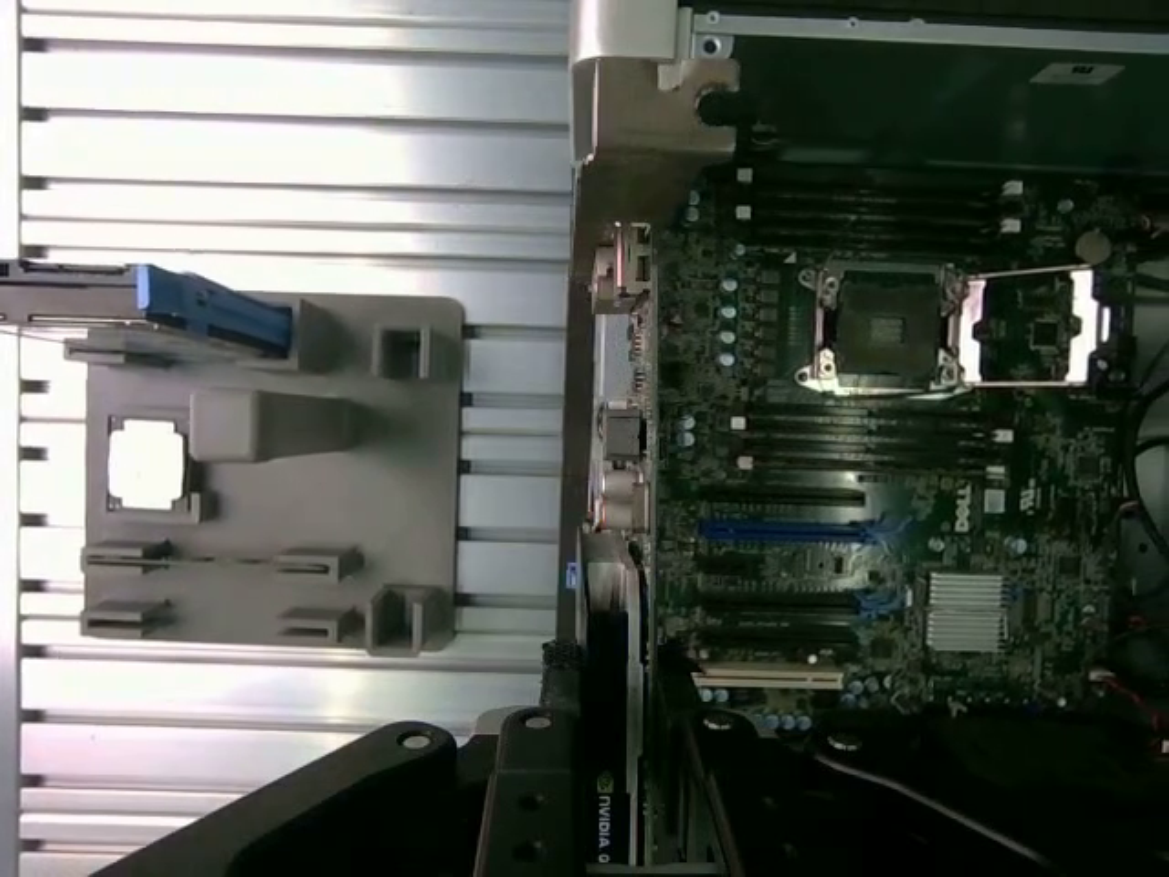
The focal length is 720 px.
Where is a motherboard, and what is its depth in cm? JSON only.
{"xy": [886, 382], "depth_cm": 40.6}
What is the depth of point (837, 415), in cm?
40.7
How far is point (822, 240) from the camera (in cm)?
40.2
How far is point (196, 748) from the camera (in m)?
0.43
